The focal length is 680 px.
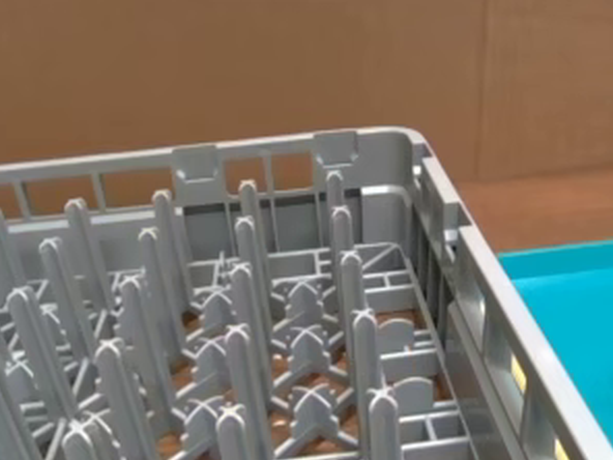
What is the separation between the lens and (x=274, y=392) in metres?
0.347

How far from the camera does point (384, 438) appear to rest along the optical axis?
22.4 centimetres

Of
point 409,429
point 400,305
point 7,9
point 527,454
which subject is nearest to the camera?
point 527,454

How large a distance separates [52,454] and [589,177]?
19.39 inches

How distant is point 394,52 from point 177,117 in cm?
18.4

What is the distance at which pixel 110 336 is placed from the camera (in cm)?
42.2

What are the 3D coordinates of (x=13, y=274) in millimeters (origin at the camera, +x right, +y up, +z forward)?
(-190, -30, 445)

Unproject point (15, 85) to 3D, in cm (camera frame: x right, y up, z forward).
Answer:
(-22.6, 11.1, 54.6)

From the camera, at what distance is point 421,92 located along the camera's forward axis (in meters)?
0.568

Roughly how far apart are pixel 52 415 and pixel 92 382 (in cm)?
3.7

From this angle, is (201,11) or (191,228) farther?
(201,11)

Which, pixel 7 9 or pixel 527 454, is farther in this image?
pixel 7 9

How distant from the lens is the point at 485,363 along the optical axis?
266 millimetres

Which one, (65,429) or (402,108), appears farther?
(402,108)

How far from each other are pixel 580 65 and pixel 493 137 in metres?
0.092

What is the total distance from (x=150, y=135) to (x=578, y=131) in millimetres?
370

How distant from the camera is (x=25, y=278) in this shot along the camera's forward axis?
45.3 cm

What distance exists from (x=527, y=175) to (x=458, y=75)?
11.4 centimetres

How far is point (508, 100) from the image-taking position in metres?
0.576

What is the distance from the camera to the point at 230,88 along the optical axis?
1.824 ft

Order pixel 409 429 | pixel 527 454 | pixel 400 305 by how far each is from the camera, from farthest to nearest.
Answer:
pixel 400 305
pixel 409 429
pixel 527 454

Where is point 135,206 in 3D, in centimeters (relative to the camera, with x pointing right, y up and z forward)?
(-11.7, 1.6, 47.5)

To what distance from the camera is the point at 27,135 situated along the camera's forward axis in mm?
561
